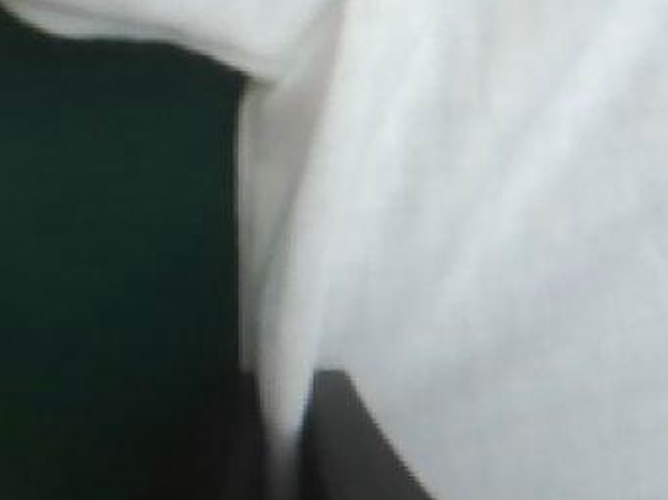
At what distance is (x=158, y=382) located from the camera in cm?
11.8

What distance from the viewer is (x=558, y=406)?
0.14 metres

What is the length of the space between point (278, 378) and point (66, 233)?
31 mm

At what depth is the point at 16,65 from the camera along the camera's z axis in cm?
10.6

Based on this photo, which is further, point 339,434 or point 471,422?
point 471,422

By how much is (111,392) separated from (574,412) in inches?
2.59

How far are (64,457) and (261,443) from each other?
31mm

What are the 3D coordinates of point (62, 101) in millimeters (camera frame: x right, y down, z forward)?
(-31, -17, 107)

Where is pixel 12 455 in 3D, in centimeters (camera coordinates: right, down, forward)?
(-3.9, 2.5, 11.8)

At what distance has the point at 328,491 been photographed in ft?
0.29

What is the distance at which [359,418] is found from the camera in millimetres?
105

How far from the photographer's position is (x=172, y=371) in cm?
11.8

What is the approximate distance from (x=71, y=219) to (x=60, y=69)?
0.057ft

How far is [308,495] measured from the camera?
0.10 metres

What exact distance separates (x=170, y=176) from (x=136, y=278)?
13mm

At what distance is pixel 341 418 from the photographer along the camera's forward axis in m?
0.10

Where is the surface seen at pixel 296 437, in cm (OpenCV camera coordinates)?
(-0.4, 2.0, 10.5)

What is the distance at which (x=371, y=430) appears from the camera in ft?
0.33

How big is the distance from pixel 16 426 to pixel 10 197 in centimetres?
2.8
